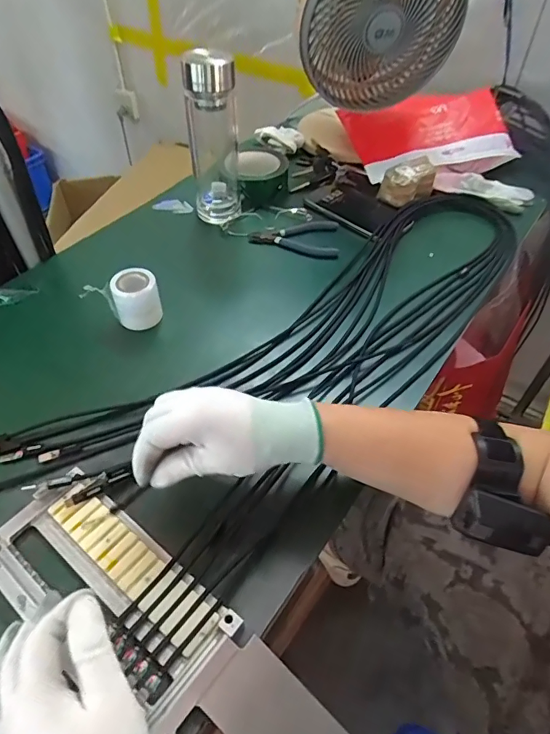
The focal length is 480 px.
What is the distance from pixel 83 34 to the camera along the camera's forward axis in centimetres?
160.0

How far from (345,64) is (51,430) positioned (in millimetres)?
642

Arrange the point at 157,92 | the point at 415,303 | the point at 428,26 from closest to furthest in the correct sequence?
the point at 415,303 < the point at 428,26 < the point at 157,92

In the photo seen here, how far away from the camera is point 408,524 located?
0.434 m

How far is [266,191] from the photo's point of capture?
2.315 ft

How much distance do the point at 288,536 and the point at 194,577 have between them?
0.083m

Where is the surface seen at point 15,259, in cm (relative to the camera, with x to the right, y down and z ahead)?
(-33.7, -14.0, 62.0)

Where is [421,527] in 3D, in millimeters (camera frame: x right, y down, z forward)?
(130, 142, 423)

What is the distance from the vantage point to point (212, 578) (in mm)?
371

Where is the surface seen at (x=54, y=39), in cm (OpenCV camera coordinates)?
(-78.3, -116.3, 169.2)

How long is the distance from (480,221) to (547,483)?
1.563 ft

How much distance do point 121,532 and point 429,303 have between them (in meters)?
0.432

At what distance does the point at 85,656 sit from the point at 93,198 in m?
1.751

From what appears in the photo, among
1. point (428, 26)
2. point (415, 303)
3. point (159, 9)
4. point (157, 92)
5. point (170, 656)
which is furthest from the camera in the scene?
point (157, 92)

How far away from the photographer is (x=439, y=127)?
77.1 cm

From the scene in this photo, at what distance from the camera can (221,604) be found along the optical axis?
14.06 inches

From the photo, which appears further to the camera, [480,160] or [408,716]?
[408,716]

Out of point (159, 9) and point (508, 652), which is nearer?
point (508, 652)

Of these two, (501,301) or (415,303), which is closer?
(415,303)

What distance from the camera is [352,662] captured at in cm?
92.7

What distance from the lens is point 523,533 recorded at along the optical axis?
1.115 ft

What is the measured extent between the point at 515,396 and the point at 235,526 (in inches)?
49.40

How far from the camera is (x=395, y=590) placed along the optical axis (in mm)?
489
